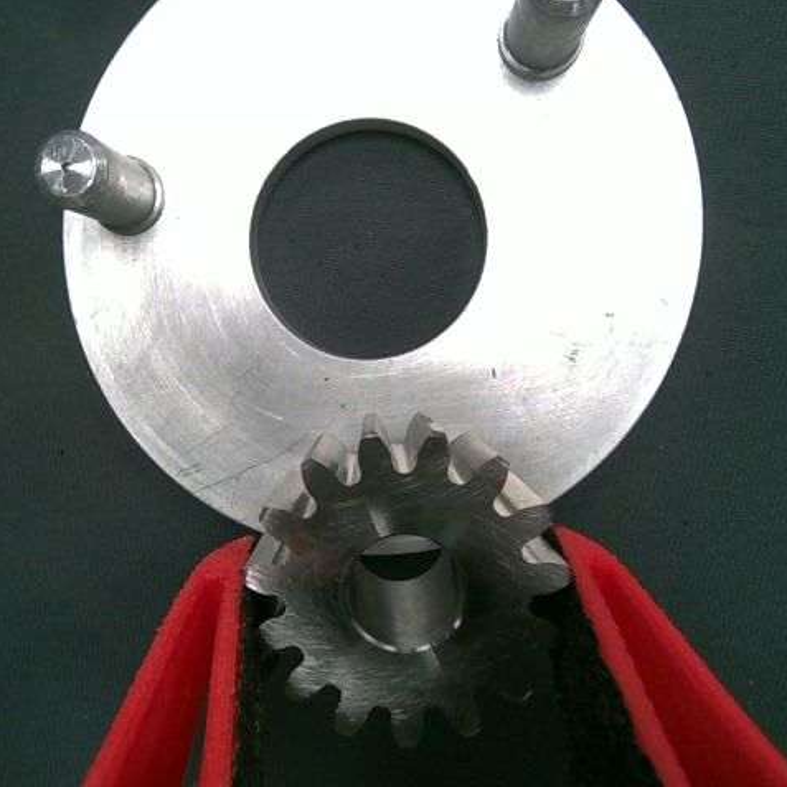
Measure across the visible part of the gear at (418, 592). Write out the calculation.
Real size: about 3.9 cm
Edge pixels: (281, 489), (525, 672)
Apparent size = sqrt((525 - 281)^2 + (672 - 489)^2) = 305 px
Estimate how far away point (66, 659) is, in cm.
15.8
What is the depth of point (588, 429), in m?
0.13
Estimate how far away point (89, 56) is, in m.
0.14
